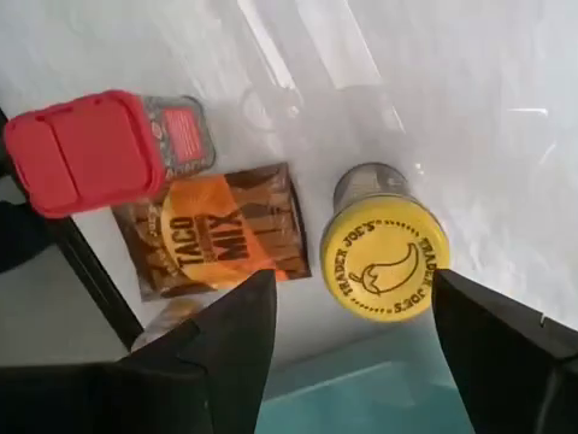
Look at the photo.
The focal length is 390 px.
To reach the taco packet, the hand has to go left.
The gap from the gripper tips to the yellow-topped tin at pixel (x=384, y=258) is around 44 mm.
Ignoring sideways offset, the red box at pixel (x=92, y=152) is ahead of the fingertips along the gripper's axis by 77 mm.
The z-distance from the camera to the taco packet is 254 mm.
The alignment correction needed for the red box in the gripper's own frame is 113 mm left and 22 mm up.
